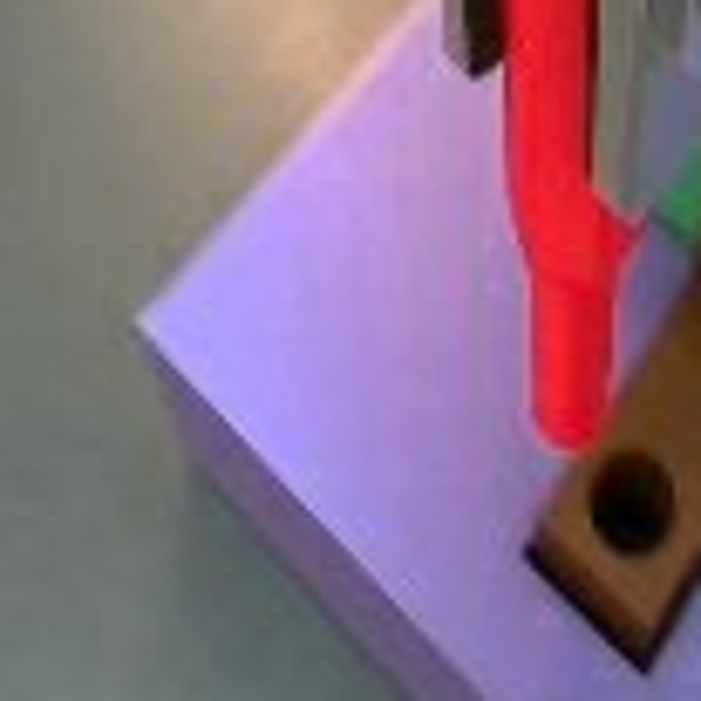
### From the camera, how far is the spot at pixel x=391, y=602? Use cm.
23.2 centimeters

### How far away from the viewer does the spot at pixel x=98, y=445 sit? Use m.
0.312 meters

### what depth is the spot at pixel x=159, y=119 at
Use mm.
356 millimeters

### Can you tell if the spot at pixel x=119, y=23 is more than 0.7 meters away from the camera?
No

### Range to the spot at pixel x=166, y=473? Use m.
0.307 meters

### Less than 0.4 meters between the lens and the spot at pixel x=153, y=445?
Yes

